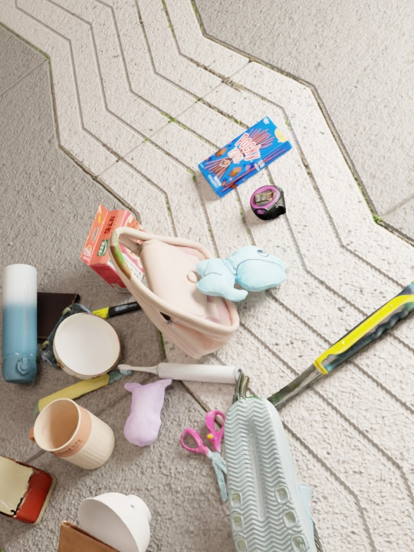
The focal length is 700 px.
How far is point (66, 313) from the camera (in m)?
1.225
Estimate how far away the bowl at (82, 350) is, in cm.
118.2
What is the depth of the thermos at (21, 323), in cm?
127.9
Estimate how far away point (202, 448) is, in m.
1.002
